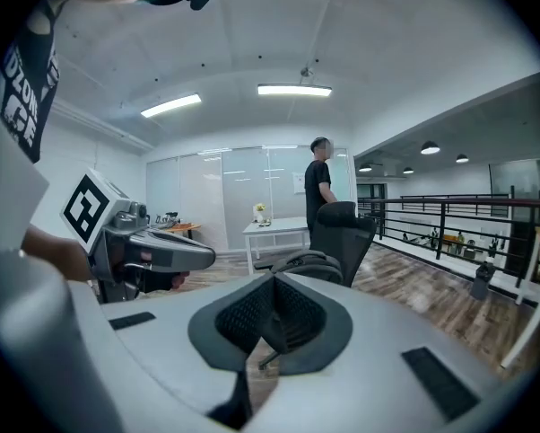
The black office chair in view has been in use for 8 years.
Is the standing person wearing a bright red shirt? No, the standing person is wearing a black shirt.
Compute the depth of the spot at (278, 230) in camera coordinates. [feet] Roughly is fine. 5 feet
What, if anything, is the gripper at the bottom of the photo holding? Nothing visible
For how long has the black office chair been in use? 8 years
The spot located at (310, 269) further away than the spot at (287, 113)? nope
Guess how far the spot at (333, 108) is from the lens. [feet] Roughly is fine. 9 feet
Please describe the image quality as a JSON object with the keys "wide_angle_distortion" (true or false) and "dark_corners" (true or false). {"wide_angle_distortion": true, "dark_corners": true}
